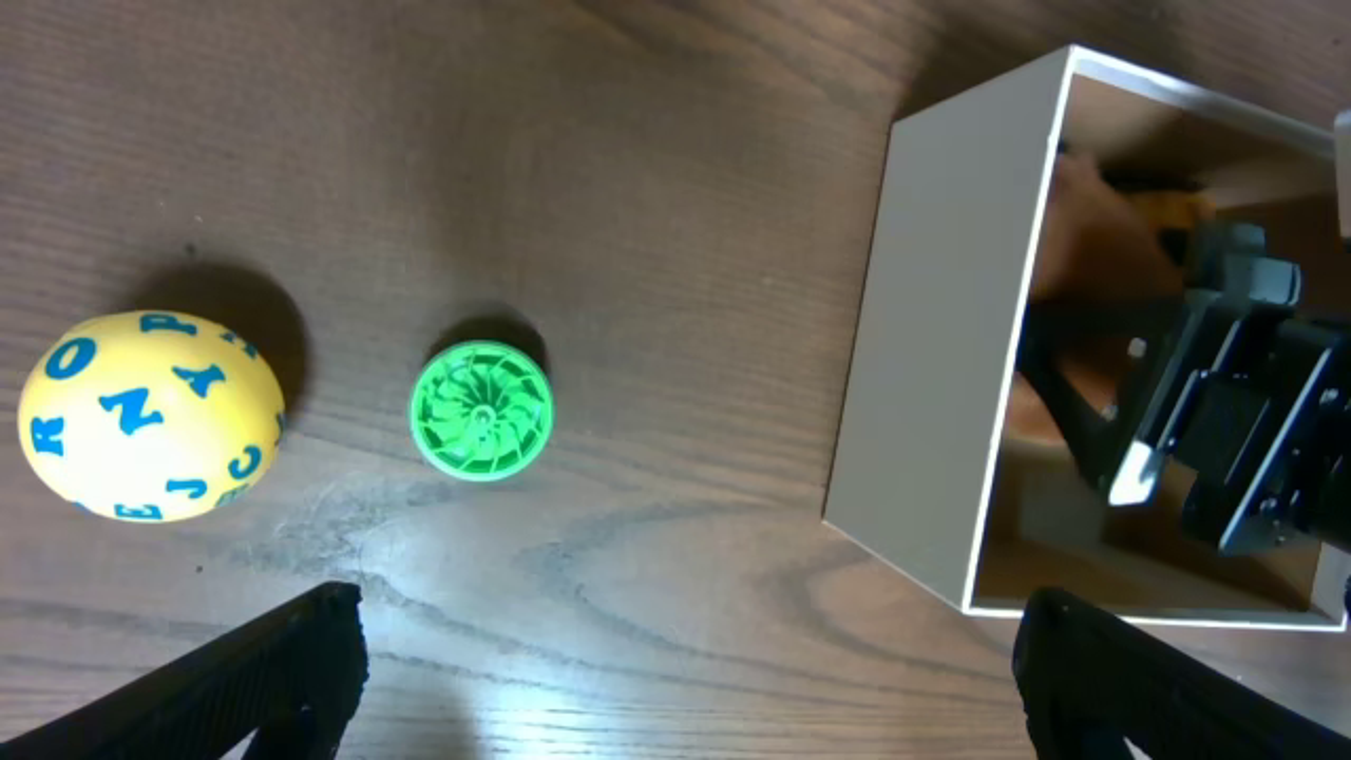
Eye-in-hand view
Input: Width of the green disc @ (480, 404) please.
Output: 0.050 m, roughly.
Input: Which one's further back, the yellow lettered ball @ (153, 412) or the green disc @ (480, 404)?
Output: The green disc is the farther one.
